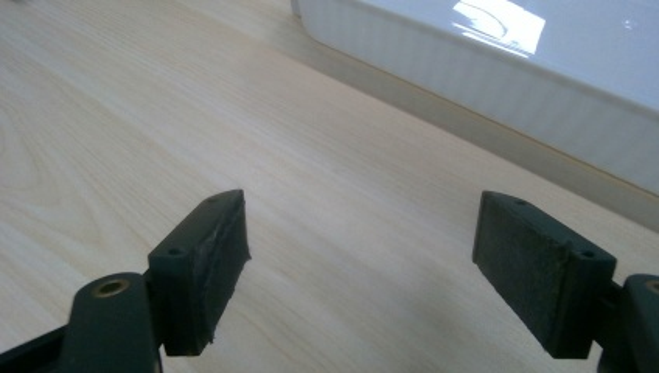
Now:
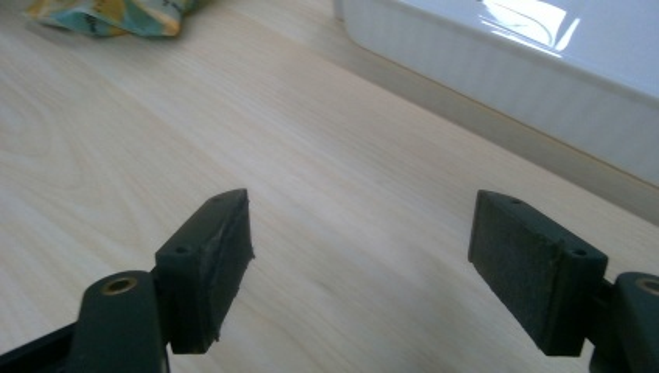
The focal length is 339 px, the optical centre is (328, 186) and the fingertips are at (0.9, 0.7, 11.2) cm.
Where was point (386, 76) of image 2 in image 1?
[351, 74]
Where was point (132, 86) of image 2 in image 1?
[90, 85]
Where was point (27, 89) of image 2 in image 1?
out of view
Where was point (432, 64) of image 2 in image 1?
[406, 66]
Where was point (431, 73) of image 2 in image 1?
[404, 74]
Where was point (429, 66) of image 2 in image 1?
[403, 67]
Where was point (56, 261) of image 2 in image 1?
[14, 263]
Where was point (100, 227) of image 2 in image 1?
[59, 227]
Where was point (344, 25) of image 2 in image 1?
[301, 21]
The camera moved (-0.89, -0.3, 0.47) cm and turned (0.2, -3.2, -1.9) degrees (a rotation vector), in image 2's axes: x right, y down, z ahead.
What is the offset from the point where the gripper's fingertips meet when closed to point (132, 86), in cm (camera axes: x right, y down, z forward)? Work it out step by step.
Match in image 1: (90, 85)
Lens distortion: small
With the camera's turn undone = (90, 85) rotated by (-0.2, 3.2, 1.9) degrees = (121, 83)
Disparity in x = 121 - 132 = -11 px
Pixels from centre = 121 - 328 = -207 px
Depth = (focal length * move right - pixels from centre * move ahead) / disparity = (339 * (-0.89) - (-207) * 0.47) / (-11) = (-301.71 - (-97.29)) / (-11) = -204.42 / (-11) = 18.6 cm
Right of the camera = (x - centre x) * depth / focal length = (132 - 328) * 18.6 / 339 = -10.8 cm
Down from the camera = (y - centre y) * depth / focal length = (86 - 186) * 18.6 / 339 = -5.5 cm
From the fingertips = (right, down, depth) - fingertips = (-10.8, -5.5, 18.6) - (0.9, 0.7, 11.2) = (-11.7, -6.2, 7.4) cm
Between the fingers? no
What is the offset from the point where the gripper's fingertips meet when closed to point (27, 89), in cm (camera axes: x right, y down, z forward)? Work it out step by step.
Match in image 1: out of view, so can't triangulate
Depth ≈ 18.4 cm
Right of the camera ≈ -16.5 cm
Down from the camera ≈ -5.3 cm
From the fingertips = (right, down, depth) - fingertips = (-16.5, -5.3, 18.4) - (0.9, 0.7, 11.2) = (-17.4, -6.0, 7.2) cm
Between the fingers? no
